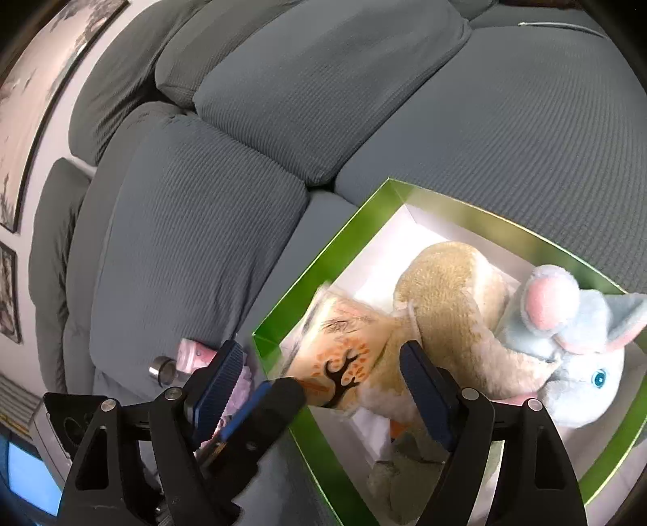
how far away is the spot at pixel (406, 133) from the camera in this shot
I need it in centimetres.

Roughly 33.1 cm.

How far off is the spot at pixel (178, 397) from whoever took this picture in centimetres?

Roughly 6.7 cm.

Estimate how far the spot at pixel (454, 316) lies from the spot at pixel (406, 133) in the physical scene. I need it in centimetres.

Roughly 33.3 cm.

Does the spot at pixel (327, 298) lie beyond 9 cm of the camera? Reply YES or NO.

YES.

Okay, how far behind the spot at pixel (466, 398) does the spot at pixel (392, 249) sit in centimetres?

Roughly 16.3 cm.

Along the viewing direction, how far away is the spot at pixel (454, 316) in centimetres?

Roughly 11.6 cm.

